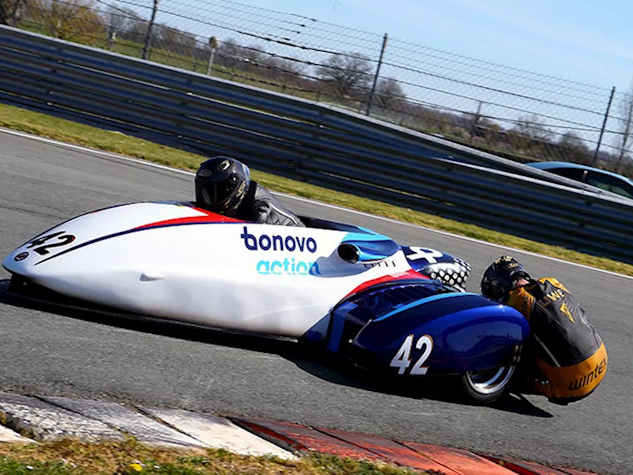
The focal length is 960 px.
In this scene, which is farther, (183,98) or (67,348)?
(183,98)

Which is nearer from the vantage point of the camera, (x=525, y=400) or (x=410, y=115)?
(x=525, y=400)

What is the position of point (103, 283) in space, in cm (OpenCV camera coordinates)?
(-106, 23, 474)

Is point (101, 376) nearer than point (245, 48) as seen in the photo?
Yes

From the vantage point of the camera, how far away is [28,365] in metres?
4.12

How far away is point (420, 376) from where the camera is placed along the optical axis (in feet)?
16.6

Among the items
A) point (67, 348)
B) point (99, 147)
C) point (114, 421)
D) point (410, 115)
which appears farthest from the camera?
point (410, 115)

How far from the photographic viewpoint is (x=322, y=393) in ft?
15.8

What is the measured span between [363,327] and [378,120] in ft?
25.2

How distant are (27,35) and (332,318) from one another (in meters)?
9.03

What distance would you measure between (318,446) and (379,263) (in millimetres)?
1904

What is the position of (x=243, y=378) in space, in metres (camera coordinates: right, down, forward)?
(-0.36, 0.70, 4.70)

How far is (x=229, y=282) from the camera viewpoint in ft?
16.4

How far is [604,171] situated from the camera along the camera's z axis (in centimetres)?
1401

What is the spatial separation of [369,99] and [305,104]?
136 cm

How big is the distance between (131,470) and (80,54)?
10.4 meters

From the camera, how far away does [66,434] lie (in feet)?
10.9

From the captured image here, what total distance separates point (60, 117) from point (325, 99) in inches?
143

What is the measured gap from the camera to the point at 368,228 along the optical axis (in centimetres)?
996

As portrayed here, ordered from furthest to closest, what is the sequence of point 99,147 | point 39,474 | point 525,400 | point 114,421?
point 99,147 → point 525,400 → point 114,421 → point 39,474

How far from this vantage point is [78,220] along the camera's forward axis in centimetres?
502

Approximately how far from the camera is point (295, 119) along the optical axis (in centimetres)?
1235

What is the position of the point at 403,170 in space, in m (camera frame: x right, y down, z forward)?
(1.10, -0.84, 12.06)
